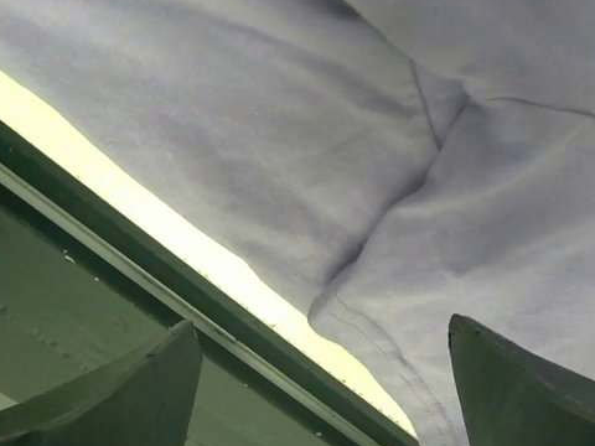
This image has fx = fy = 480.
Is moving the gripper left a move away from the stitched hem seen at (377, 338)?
yes

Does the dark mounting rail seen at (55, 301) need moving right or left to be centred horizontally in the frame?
right

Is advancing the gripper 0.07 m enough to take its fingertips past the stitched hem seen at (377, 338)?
yes

